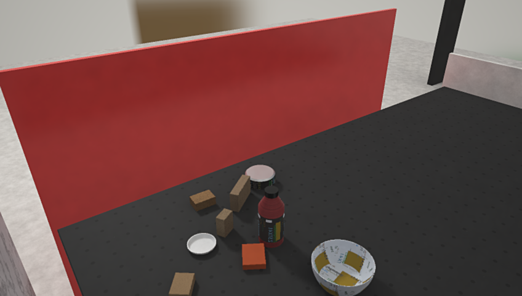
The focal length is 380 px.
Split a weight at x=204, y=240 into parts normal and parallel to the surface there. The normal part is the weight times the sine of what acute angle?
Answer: 89 degrees
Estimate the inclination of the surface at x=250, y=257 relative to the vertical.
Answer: 90 degrees
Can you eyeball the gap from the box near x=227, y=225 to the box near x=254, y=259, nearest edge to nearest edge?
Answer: 5.5cm
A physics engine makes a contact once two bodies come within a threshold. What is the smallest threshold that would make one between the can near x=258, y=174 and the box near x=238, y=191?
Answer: 1.2cm
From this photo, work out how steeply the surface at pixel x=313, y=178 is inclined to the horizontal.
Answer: 0 degrees
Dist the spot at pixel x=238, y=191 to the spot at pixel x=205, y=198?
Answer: 9.1cm
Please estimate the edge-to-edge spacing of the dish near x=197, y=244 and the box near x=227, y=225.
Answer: 1.6cm
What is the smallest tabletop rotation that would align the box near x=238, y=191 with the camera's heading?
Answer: 18 degrees
